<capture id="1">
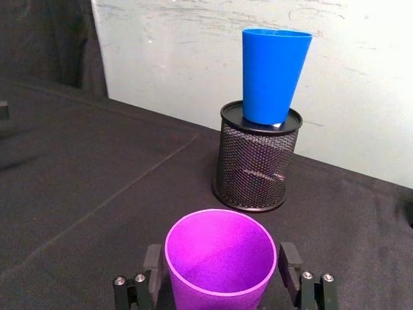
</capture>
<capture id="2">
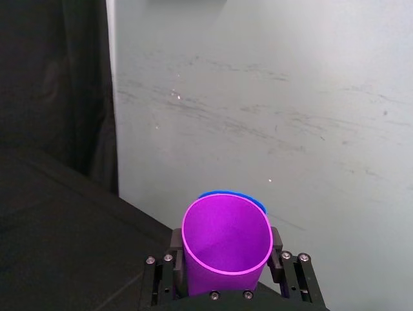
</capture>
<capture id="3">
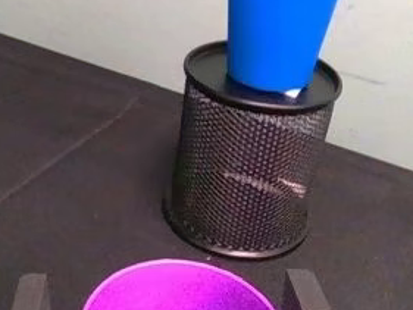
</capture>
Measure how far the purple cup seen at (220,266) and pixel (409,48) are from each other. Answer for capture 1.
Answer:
Approx. 55.0 cm
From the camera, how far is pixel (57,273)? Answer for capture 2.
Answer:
Approx. 34.6 cm
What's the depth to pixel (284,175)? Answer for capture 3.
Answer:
Approx. 30.8 cm
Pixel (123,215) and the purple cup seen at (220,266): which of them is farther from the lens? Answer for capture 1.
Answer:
Pixel (123,215)
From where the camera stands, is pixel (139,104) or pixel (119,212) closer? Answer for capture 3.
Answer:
Pixel (119,212)
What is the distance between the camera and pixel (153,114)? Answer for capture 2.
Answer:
Approx. 82.6 cm
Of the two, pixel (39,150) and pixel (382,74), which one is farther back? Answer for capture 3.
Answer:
Pixel (382,74)
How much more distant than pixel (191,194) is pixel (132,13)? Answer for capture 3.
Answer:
Approx. 48.9 cm
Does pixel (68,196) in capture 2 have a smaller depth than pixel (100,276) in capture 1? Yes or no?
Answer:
No
